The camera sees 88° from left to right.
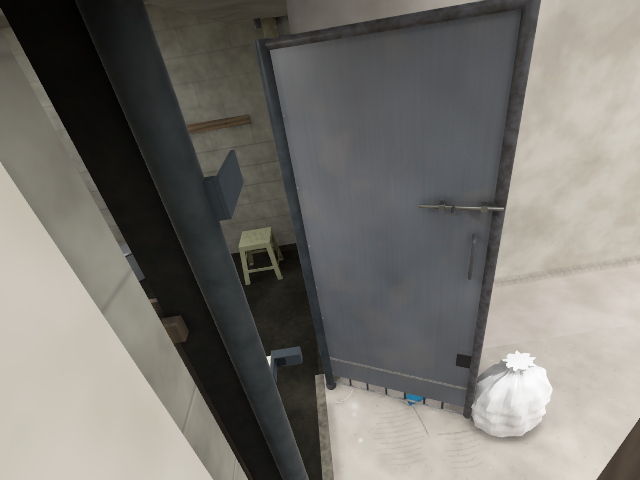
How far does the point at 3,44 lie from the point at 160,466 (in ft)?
1.172

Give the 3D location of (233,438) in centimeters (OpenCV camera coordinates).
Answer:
(-19.8, 45.4, 75.5)

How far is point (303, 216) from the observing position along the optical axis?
1499mm

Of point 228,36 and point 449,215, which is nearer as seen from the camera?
point 449,215

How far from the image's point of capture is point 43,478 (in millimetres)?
184

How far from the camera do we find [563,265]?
107.44 inches

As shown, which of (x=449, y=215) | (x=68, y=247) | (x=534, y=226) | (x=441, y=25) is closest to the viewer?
(x=68, y=247)

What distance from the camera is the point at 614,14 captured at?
71.58 inches

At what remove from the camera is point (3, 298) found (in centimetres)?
17.8

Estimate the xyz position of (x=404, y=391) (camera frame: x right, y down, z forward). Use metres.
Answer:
(0.493, 0.883, 1.925)

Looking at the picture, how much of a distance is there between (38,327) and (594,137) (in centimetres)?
289.1

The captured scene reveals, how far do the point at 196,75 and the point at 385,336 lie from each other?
102.81 inches

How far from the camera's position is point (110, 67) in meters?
0.346

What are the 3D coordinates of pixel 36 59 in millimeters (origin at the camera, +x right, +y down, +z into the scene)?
(-305, -194, 355)

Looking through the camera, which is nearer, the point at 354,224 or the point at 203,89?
the point at 354,224

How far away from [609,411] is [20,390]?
99.53 inches

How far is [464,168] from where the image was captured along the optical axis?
1136 millimetres

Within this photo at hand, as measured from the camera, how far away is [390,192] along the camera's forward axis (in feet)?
4.208

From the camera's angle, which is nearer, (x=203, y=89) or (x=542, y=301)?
(x=542, y=301)

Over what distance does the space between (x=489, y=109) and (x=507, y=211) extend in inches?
65.07

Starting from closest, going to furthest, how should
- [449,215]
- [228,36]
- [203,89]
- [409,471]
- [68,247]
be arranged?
[68,247]
[449,215]
[409,471]
[228,36]
[203,89]

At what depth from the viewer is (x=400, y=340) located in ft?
5.602

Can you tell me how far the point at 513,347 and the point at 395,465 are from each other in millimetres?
1128
